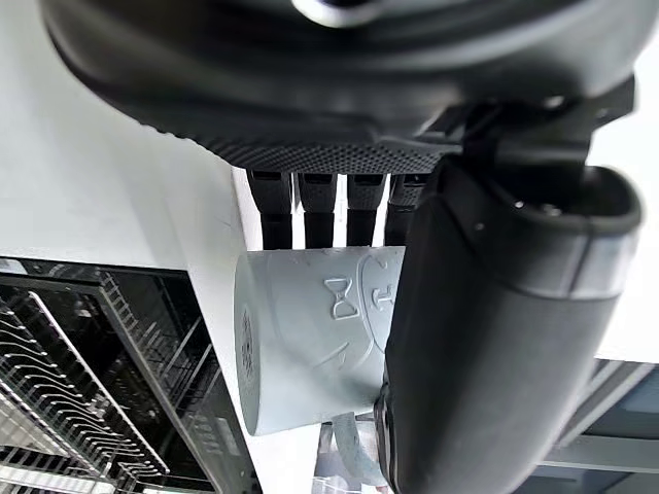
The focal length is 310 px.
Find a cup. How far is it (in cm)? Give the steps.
Location: (309, 345)
Opposite edges: (317, 249), (325, 421)
Apparent size = √((325 - 317)² + (421 - 249)²) = 172 px
Real size ≈ 6.2 cm
Depth = focal length × real size / apparent size = 310 × 6.2 / 172 = 11.2 cm
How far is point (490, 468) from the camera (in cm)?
5.6
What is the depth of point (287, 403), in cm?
10.3
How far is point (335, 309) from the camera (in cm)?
10.8
